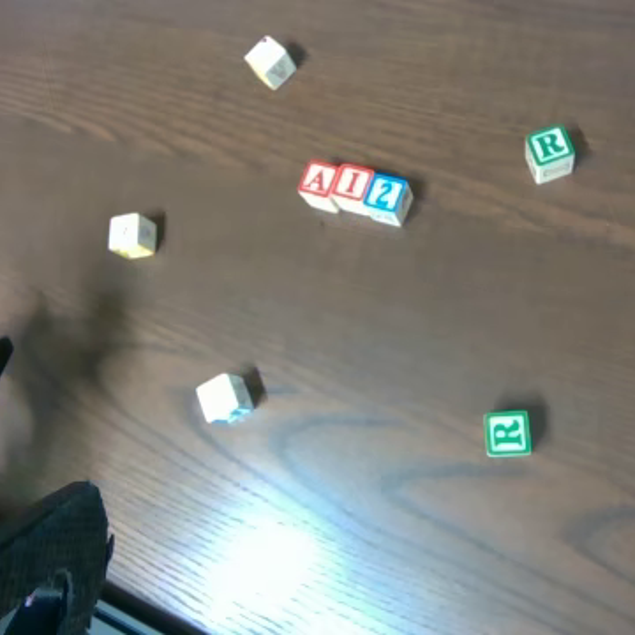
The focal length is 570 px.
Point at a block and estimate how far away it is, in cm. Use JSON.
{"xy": [551, 152], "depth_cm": 43.8}
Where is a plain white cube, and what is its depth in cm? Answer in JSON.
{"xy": [223, 394], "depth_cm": 45.9}
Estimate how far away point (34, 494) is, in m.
0.517
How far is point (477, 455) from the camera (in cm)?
42.8
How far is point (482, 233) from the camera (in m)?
0.468
